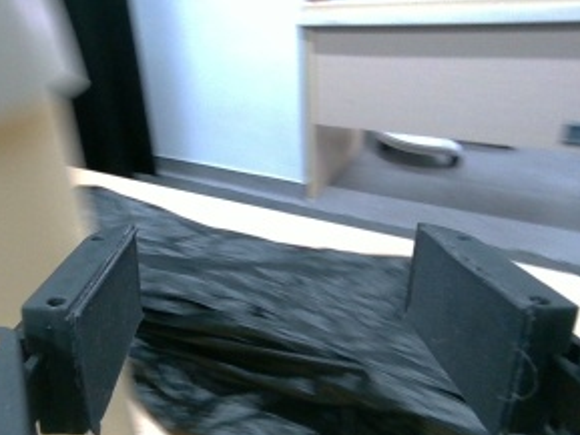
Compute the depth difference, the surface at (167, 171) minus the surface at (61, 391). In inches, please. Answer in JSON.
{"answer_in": 81.0}
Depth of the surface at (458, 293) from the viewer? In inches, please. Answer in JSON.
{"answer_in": 3.4}
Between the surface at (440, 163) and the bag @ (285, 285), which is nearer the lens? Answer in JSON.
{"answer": "bag @ (285, 285)"}
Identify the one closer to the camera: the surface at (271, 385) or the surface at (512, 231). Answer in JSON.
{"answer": "surface at (271, 385)"}
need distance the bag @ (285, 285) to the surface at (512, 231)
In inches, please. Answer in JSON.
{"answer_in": 54.3}
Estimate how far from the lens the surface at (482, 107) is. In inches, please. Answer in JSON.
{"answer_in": 54.7}
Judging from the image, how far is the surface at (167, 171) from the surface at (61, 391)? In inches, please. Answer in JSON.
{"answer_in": 84.7}
